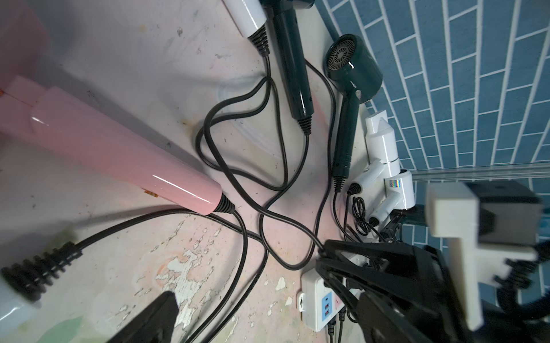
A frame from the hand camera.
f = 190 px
Should the jaws be shifted right to match up with the pink blow dryer?
no
How far must you still advance to be level with the pink blow dryer?
2.2 inches
